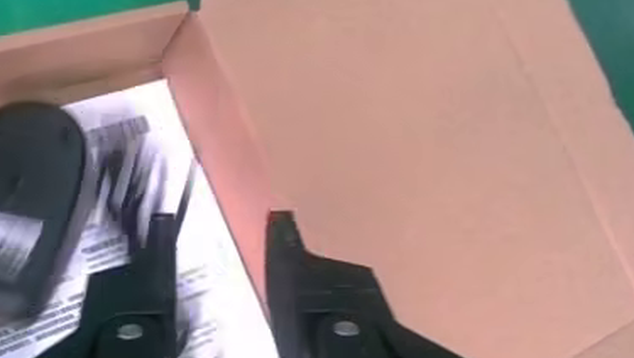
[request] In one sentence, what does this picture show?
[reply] The picture shows a black two-fingered gripper above an open cardboard box holding a black object and printed paper.
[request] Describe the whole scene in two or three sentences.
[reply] An open cardboard box sits on a green surface, with its lid folded out to the right. Inside are a rounded black object, some dark cable-like strands and white printed paper. Two black gripper fingers reach in from the bottom of the view.
[request] Next: the mouse at pixel (10, 206) or pixel (516, 271), which is closer to the camera?
[reply] The mouse at pixel (10, 206).
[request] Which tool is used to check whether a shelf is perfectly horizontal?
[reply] A spirit level
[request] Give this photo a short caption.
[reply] Gripper over an open cardboard box
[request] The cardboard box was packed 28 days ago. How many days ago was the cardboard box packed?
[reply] The cardboard box was packed 28 days ago.
